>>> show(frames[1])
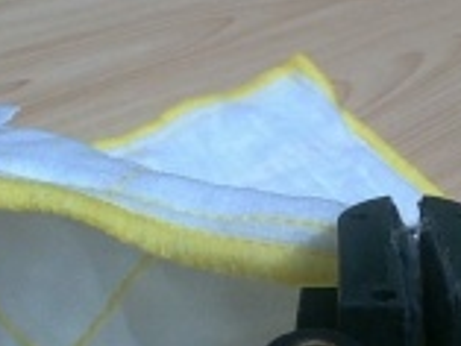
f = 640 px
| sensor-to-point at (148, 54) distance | 29 cm |
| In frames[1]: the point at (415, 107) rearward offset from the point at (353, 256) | 19 cm |
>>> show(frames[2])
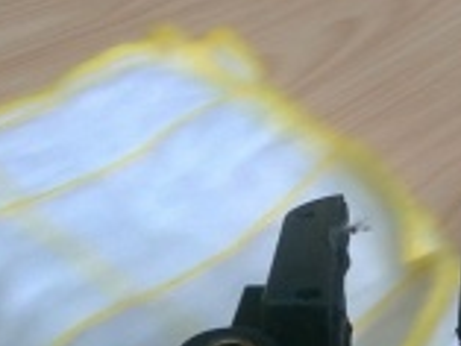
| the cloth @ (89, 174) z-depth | 22 cm |
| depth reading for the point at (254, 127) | 24 cm |
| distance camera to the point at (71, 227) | 20 cm |
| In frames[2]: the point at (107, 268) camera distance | 19 cm |
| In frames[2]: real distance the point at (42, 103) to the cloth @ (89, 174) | 4 cm |
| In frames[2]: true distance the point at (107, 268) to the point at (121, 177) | 4 cm |
